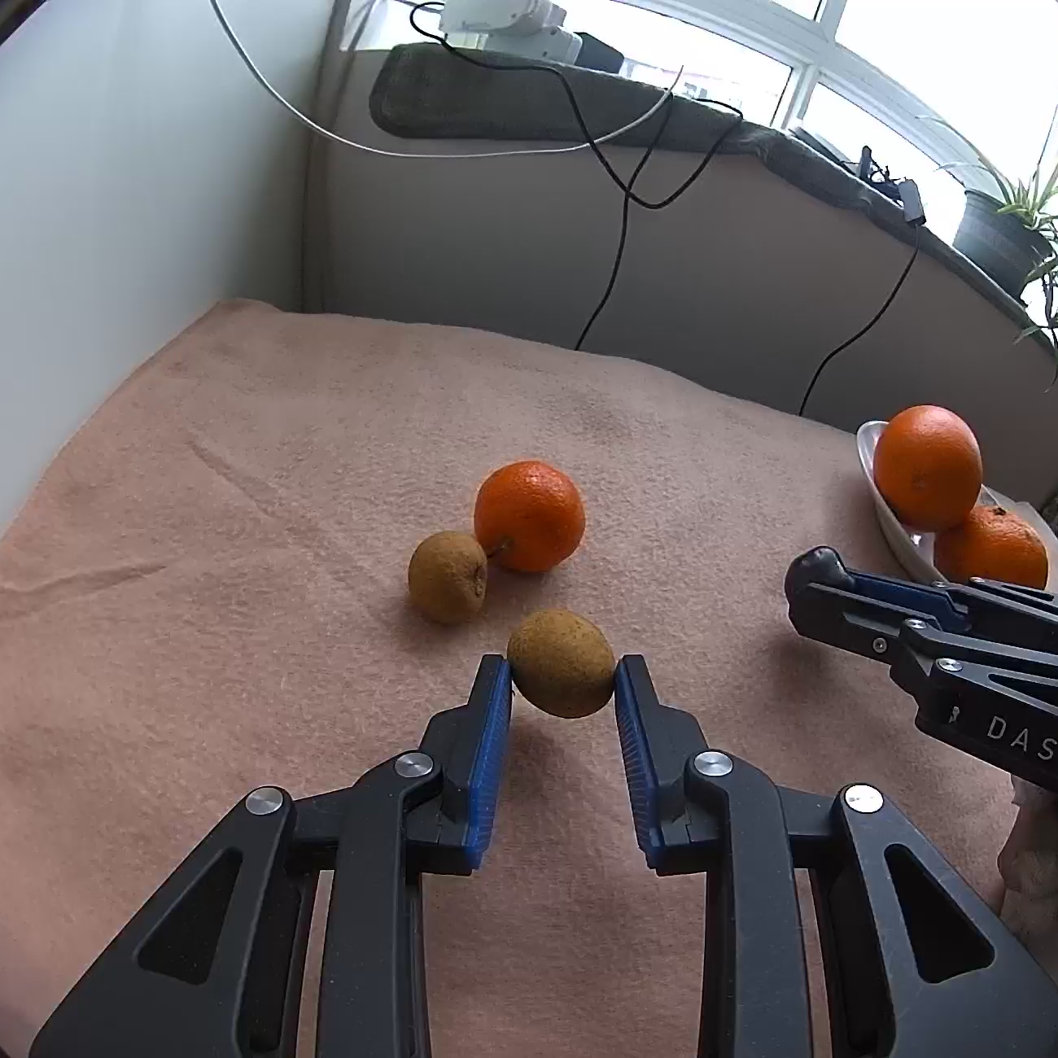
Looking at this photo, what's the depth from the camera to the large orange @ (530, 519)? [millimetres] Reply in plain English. In camera coordinates, the large orange @ (530, 519) has a depth of 156 millimetres.
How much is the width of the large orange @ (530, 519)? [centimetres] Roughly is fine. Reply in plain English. To fit around the large orange @ (530, 519), the fingers should spread 4 centimetres.
